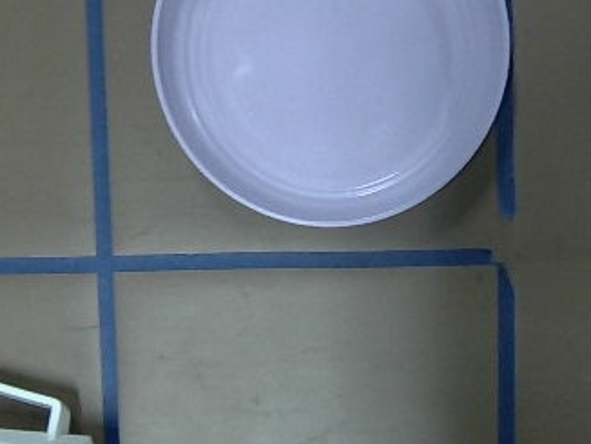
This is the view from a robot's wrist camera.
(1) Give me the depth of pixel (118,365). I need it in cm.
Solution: 51.7 centimetres
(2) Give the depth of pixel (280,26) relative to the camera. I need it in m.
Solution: 0.499 metres
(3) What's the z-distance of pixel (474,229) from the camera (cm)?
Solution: 49.5 centimetres
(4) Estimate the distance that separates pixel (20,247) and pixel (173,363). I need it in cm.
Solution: 11.5 centimetres
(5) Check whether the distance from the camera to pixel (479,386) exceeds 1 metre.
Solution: No
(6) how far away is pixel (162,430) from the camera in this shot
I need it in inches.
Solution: 20.3 inches
